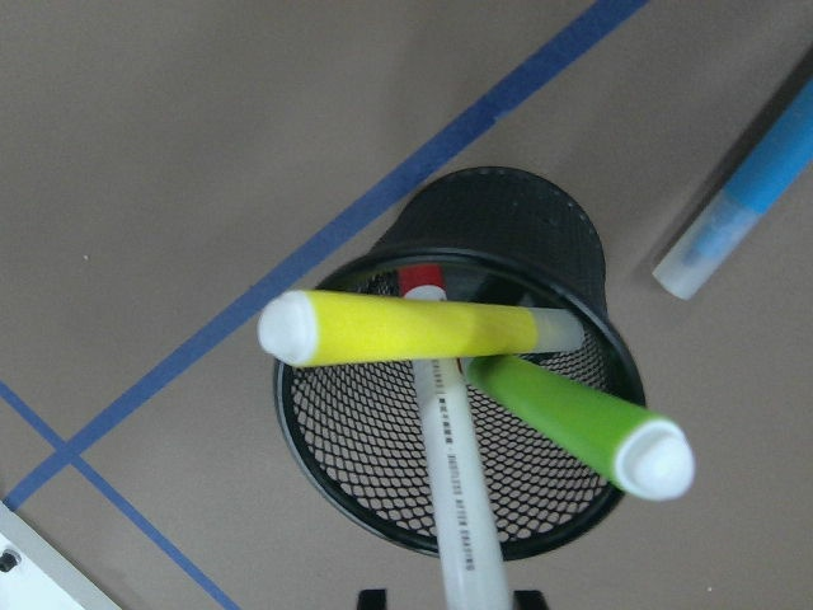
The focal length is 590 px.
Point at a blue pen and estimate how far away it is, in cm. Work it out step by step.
Position in the image: (780, 158)
Endpoints: (730, 177), (768, 208)
Apparent size = sqrt((768 - 730)^2 + (208 - 177)^2) = 49 px
Actual size: about 1.5 cm
Depth = focal length * actual size / apparent size = 590 * 1.5 / 49 = 18.1 cm
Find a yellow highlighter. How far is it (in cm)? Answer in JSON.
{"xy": [309, 327], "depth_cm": 11.7}
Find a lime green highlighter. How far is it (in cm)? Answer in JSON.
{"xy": [637, 447], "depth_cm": 10.7}
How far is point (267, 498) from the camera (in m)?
0.305
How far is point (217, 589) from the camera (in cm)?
34.7
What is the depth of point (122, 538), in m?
0.348
